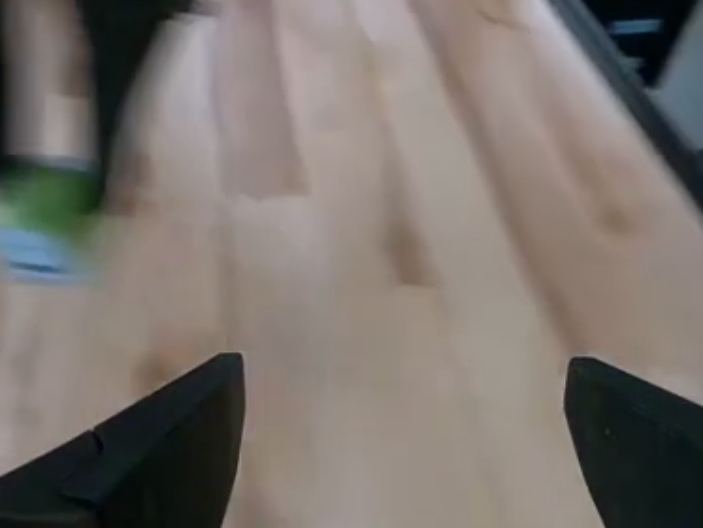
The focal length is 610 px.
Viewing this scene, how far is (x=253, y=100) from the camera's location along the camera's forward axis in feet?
1.14

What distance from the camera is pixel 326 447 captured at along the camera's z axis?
215 mm

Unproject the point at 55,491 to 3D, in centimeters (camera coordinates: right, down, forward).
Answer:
(-3.0, 2.3, 6.1)

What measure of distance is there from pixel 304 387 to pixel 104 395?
76 mm

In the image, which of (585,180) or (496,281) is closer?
(496,281)

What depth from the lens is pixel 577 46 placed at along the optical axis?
387mm

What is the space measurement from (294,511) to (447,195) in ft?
0.54

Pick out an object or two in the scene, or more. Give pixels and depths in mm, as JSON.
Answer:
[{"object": "plug", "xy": [42, 225], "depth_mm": 196}]

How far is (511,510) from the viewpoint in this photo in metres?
0.20

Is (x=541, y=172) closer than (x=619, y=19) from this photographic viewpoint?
Yes

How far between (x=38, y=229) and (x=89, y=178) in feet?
0.08

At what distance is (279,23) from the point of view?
0.40 m

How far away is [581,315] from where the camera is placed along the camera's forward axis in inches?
9.95

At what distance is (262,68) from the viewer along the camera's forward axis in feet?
1.21

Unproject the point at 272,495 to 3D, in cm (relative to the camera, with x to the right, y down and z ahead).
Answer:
(-2.7, 7.9, 20.4)

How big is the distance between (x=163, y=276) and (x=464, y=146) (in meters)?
0.17

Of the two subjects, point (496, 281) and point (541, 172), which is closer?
point (496, 281)

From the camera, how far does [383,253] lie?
27.5 cm
